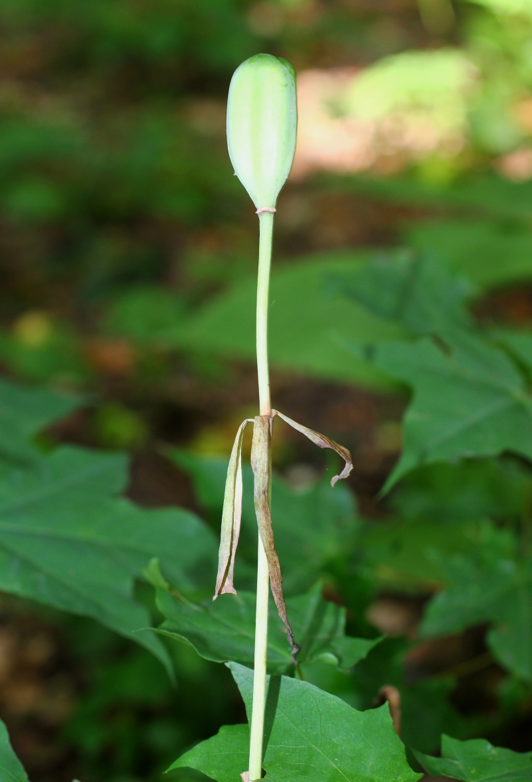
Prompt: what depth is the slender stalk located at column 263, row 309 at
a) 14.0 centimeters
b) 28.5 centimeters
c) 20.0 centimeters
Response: b) 28.5 centimeters

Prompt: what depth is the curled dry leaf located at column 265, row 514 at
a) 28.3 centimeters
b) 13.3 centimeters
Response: a) 28.3 centimeters

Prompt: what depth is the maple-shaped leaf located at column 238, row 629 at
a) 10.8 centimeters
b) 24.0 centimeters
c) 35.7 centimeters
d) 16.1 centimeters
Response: c) 35.7 centimeters

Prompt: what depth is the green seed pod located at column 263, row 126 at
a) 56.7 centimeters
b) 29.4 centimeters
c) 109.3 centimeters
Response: b) 29.4 centimeters

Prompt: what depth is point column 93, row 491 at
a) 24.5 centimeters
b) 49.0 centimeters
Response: b) 49.0 centimeters

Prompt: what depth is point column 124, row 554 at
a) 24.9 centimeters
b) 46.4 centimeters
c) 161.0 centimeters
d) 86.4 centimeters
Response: b) 46.4 centimeters

